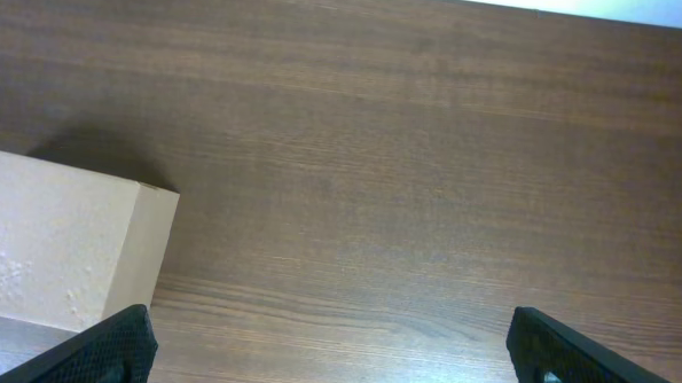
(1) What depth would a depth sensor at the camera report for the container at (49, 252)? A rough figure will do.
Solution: 32cm
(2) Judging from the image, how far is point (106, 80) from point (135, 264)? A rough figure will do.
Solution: 24cm
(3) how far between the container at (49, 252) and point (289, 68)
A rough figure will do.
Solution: 31cm
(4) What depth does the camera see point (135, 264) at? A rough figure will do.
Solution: 35cm
